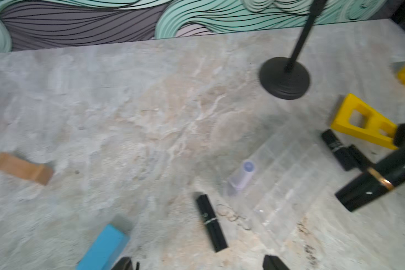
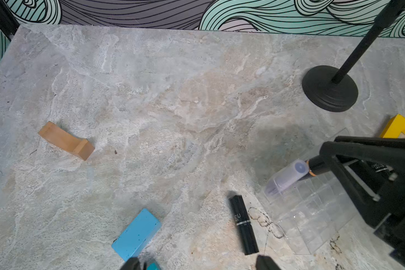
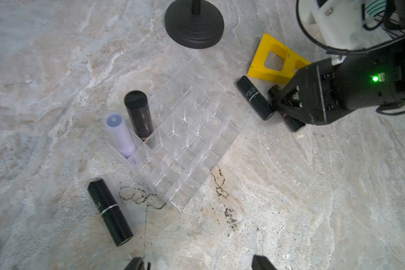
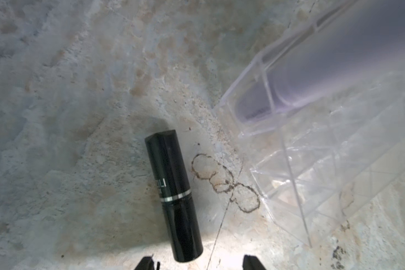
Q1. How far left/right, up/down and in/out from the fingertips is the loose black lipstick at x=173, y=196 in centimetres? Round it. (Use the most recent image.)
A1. left 2 cm / up 2 cm / forward 3 cm

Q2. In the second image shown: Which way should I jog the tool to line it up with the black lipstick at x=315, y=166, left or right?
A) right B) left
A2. A) right

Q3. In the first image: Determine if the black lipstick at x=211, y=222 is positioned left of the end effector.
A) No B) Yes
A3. A) No

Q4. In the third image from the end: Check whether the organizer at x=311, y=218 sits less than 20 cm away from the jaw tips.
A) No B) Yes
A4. A) No

